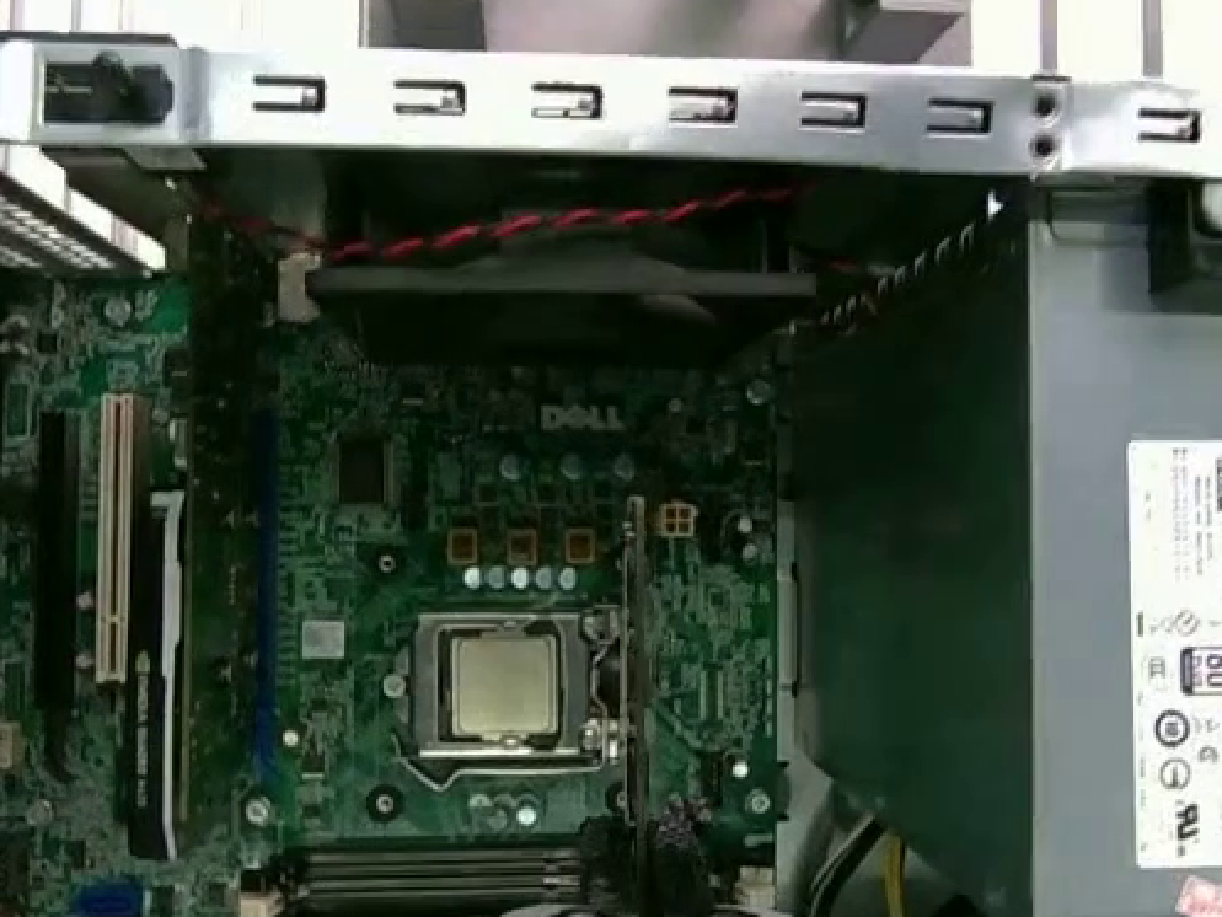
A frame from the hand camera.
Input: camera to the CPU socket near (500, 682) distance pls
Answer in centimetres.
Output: 30.4 cm.
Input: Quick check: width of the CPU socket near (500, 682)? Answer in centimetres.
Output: 5.5 cm.
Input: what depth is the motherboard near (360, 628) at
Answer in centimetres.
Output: 30.7 cm.
